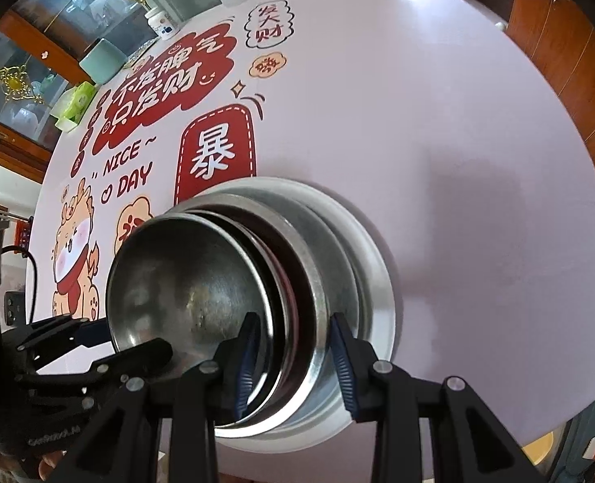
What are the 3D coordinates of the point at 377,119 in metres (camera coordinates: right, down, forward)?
(0.075, -0.116, 0.208)

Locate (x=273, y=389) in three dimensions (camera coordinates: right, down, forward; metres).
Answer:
(-0.011, 0.070, 0.104)

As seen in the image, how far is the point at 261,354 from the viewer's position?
0.10 m

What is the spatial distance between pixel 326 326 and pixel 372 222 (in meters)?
0.10

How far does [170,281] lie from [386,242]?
154 millimetres

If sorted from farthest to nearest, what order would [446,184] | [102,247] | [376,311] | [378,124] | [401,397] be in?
[102,247], [378,124], [446,184], [376,311], [401,397]

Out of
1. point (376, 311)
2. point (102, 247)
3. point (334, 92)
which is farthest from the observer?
point (102, 247)

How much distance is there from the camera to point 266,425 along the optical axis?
0.11m

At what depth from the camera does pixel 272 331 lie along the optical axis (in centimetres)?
10.4

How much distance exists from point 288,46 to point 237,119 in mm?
146

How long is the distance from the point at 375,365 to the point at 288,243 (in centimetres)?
7.2

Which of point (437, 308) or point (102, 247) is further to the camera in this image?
point (102, 247)

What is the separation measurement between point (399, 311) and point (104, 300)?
33.3 cm

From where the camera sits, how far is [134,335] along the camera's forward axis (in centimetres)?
12.9

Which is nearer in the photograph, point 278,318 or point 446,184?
point 278,318

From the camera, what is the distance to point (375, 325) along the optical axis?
15.3cm

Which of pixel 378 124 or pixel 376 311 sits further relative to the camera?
pixel 378 124

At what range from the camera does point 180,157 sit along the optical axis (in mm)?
258

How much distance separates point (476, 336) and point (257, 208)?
0.18m

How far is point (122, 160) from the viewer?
0.30 meters

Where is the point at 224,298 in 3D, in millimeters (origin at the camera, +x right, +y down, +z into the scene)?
(-43, 33, 139)

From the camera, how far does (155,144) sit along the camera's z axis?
280 mm

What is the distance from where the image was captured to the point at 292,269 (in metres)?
0.12
